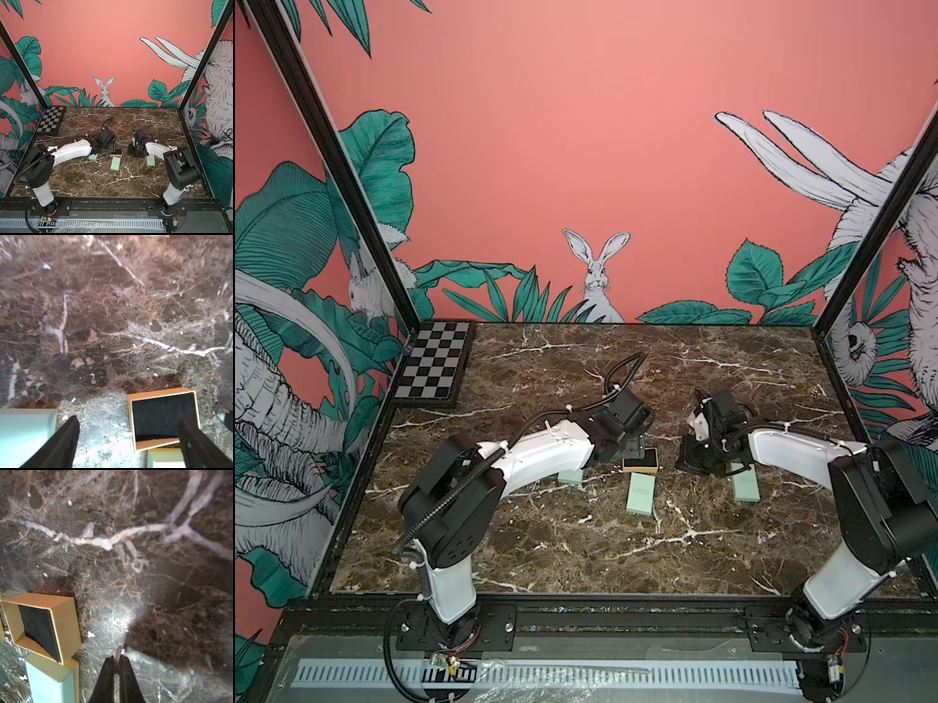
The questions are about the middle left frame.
The black insert at (158, 416) is located 0.070 metres from the end effector's fingertips.
With the gripper as reference, the open tan box at (158, 394) sits to the right.
To be level with the open tan box at (158, 394), the gripper must still advance 0.051 metres.
